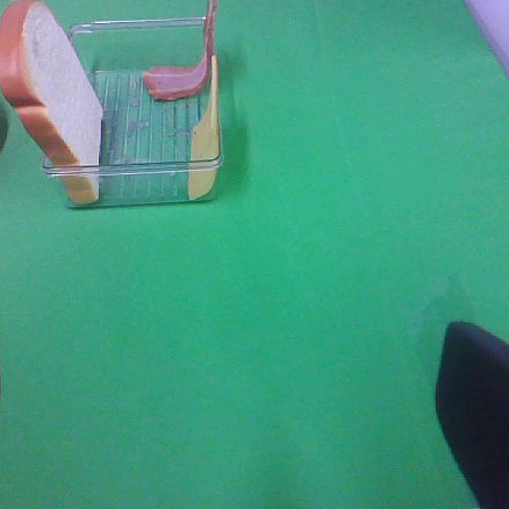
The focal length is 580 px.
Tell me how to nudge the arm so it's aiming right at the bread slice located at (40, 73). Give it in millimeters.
Left 115 millimetres, then up 18 millimetres.
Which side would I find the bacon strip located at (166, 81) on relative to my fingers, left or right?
Left.
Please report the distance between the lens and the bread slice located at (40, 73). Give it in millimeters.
Approximately 389 millimetres.
